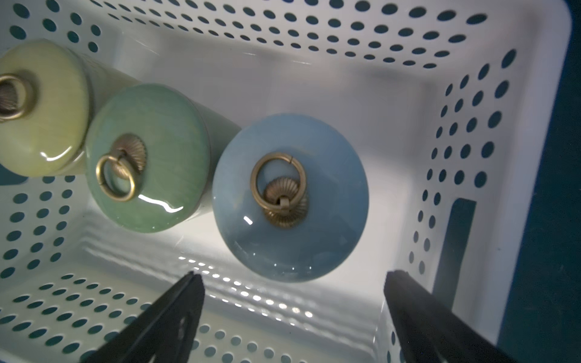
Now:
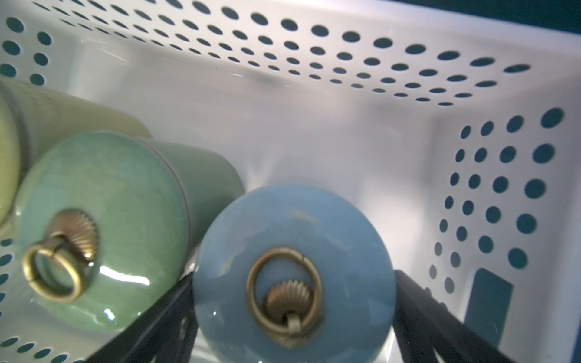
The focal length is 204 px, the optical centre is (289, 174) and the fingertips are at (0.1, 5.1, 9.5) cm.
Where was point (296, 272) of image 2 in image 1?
[287, 171]
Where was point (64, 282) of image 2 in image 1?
[121, 188]
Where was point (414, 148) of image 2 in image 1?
[406, 111]
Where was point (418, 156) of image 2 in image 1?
[409, 118]
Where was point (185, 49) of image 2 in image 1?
[205, 31]
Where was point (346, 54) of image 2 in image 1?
[336, 21]
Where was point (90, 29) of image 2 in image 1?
[131, 20]
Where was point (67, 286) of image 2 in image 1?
[123, 191]
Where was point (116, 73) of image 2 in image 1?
[150, 59]
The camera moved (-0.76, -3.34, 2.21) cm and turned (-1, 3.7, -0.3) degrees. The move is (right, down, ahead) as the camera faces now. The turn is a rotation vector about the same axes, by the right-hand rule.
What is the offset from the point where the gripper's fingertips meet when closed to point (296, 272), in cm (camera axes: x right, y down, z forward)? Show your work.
Same point in image 1: (287, 171)
Lens distortion: small
Without the rotation = (287, 171) rotated by (1, -3.7, 0.3) degrees = (274, 167)
Disparity in y = 167 - 272 = -105 px
Pixels from centre = 167 - 174 = -7 px
Depth = (focal length · move down - pixels from centre · move ahead) / disparity = (204 · (-3.34) - (-7) · 2.21) / (-105) = (-681.36 - (-15.47)) / (-105) = -665.89 / (-105) = 6.3 cm
Right of the camera = (x - centre x) · depth / focal length = (296 - 289) · 6.3 / 204 = 0.2 cm
Down from the camera = (y - centre y) · depth / focal length = (272 - 174) · 6.3 / 204 = 3.0 cm
Offset = (right, down, depth) - fingertips = (0.2, 3.0, 6.3) - (0.1, 5.1, 9.5) = (0.1, -2.1, -3.2) cm
Between the fingers? no
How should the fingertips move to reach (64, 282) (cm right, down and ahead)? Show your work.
Same point in image 1: (121, 188)
Lens distortion: small
Without the rotation = (121, 188) rotated by (1, -3.7, 0.3) degrees = (98, 184)
Disparity in y = 184 - 282 = -98 px
Pixels from centre = 184 - 174 = 10 px
Depth = (focal length · move down - pixels from centre · move ahead) / disparity = (204 · (-3.34) - 10 · 2.21) / (-98) = (-681.36 - 22.1) / (-98) = -703.46 / (-98) = 7.2 cm
Right of the camera ≈ -8.0 cm
Down from the camera ≈ 3.6 cm
Offset = (right, down, depth) - fingertips = (-8.0, 3.6, 7.2) - (0.1, 5.1, 9.5) = (-8.1, -1.5, -2.3) cm
Between the fingers? no
